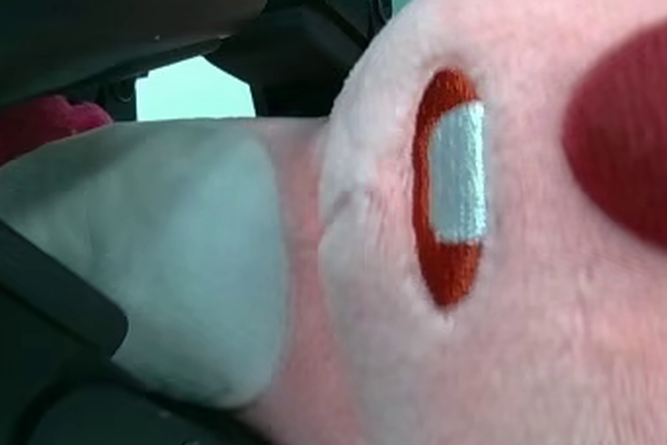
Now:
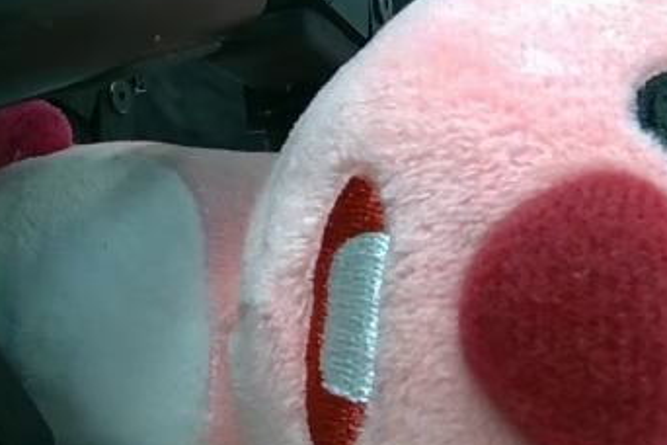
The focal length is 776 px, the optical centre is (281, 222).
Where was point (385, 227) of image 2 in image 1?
moved
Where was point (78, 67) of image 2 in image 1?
on the gripper
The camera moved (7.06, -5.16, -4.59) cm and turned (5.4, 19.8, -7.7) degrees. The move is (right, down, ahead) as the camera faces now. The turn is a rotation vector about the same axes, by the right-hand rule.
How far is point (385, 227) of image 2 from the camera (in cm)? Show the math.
Match in image 1: it moved, so can't triangulate
Estimated depth: about 7.3 cm
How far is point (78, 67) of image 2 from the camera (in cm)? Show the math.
Match in image 1: it moves with the camera, so can't triangulate
Estimated depth: about 7.5 cm
